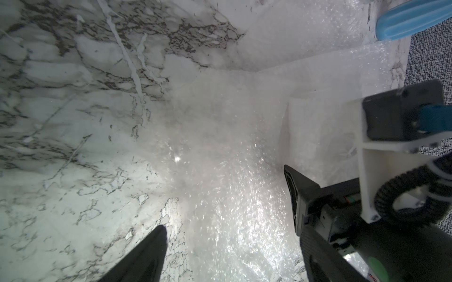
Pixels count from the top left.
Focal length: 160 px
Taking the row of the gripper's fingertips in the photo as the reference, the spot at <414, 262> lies below it.
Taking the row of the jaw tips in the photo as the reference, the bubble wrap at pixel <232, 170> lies above it.
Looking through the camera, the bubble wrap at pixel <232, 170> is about 19 cm away.
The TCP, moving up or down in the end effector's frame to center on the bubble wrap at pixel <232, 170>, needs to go 3 cm down.
